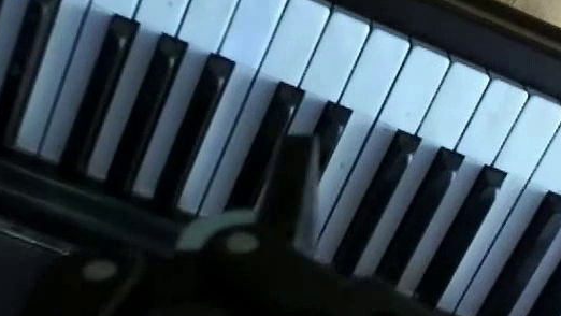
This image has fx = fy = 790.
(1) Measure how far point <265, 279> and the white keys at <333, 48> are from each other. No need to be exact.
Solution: 32 centimeters
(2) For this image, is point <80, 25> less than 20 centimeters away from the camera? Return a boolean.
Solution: false
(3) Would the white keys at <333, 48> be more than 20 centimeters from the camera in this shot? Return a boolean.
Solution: true
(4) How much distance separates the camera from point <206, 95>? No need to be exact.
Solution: 43 centimeters
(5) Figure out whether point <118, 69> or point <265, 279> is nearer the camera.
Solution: point <265, 279>
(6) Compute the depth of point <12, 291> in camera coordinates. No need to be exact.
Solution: 42 centimeters
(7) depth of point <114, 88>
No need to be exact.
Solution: 44 centimeters
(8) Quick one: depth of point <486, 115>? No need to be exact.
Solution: 42 centimeters
